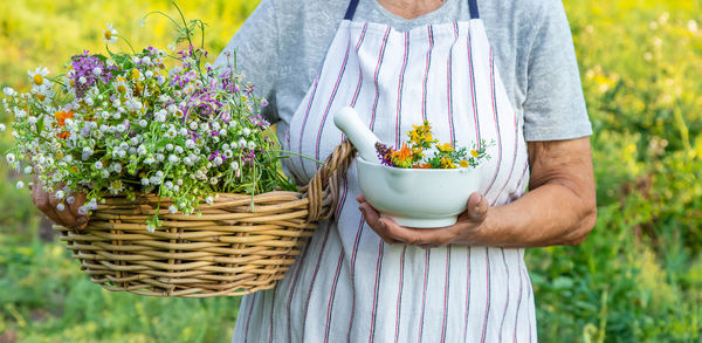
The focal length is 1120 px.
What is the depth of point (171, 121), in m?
1.33
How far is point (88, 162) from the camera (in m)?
1.34
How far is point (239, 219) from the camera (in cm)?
138.2
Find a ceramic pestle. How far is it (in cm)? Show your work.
Pixel: (357, 132)
Edge pixels: (341, 109), (377, 162)
Apparent size = sqrt((377 - 341)**2 + (162 - 109)**2) = 64 px
Actual size ~ 8.1 cm
Distance from the camera = focal length * actual size / apparent size = 1120 * 8.1 / 64 = 141.8 cm
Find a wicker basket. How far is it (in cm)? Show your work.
Pixel: (206, 240)
Edge pixels: (82, 263), (332, 212)
Apparent size = sqrt((332 - 82)**2 + (263 - 212)**2) = 255 px
Actual size ~ 31.9 cm
Distance from the camera = focal length * actual size / apparent size = 1120 * 31.9 / 255 = 140.1 cm
